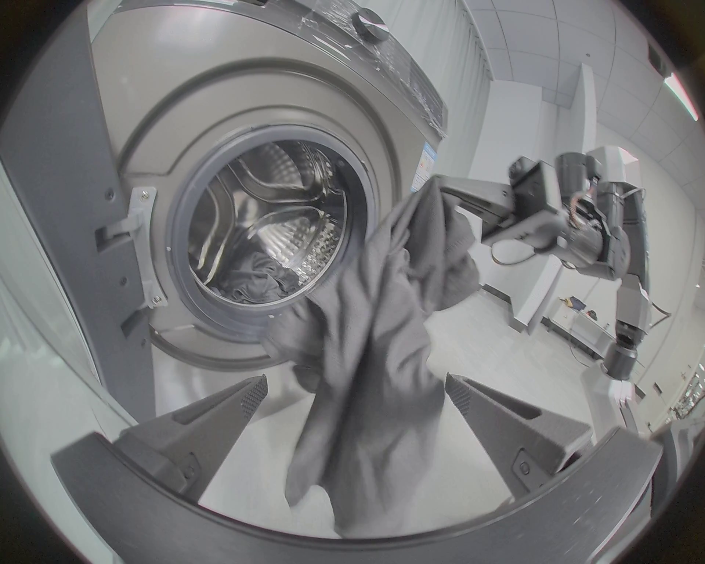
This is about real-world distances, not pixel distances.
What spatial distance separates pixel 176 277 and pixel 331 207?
46.8cm

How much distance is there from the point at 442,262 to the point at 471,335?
128.8 cm

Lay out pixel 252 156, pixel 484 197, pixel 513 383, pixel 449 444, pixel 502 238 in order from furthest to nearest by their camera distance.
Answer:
pixel 513 383, pixel 449 444, pixel 252 156, pixel 502 238, pixel 484 197

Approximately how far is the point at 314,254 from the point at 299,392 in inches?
16.28

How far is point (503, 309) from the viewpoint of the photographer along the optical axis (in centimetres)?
183.6

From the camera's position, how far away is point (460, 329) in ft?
3.832

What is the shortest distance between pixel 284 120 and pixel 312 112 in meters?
0.042

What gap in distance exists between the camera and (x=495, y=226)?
16.6 centimetres

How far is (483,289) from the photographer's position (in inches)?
90.71

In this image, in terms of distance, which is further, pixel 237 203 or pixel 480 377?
pixel 480 377

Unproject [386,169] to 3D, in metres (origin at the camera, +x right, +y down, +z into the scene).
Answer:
(0.060, -0.198, 0.304)

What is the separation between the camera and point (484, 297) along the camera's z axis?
6.670ft

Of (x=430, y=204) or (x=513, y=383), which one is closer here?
(x=430, y=204)

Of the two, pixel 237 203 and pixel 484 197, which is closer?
pixel 484 197

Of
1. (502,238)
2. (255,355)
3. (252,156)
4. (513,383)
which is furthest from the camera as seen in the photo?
(513,383)

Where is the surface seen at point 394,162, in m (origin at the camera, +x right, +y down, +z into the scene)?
(0.076, -0.213, 0.304)

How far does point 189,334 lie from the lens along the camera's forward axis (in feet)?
0.663

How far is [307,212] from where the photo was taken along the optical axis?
22.97 inches

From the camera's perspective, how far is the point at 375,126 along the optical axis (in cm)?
24.1

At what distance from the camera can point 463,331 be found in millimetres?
1164

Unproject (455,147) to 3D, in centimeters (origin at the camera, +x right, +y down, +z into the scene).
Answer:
(97.7, -127.8, 144.3)

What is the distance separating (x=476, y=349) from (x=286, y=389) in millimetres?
1098

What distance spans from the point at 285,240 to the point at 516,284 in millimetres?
2713
